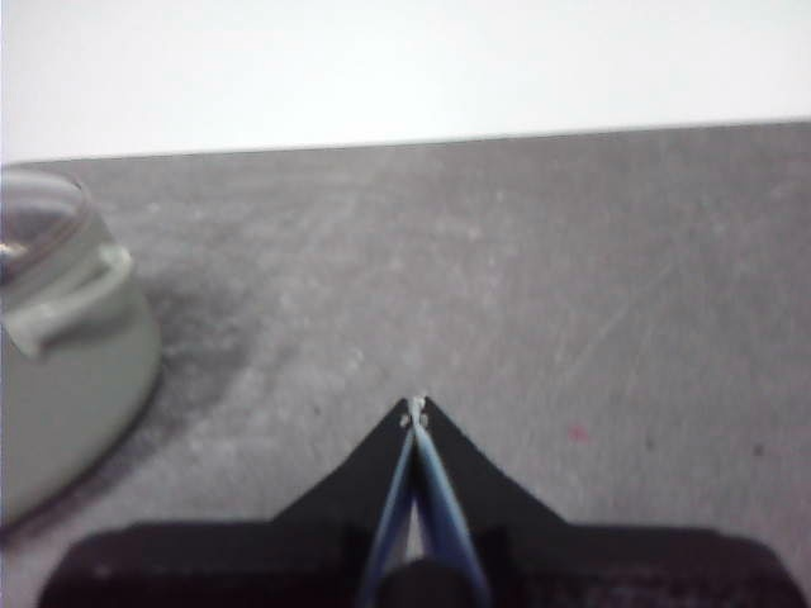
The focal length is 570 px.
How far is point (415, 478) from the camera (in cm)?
11.7
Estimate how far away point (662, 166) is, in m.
0.60
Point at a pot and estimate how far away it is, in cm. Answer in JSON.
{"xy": [63, 367], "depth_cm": 29.3}
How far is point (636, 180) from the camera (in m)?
0.58
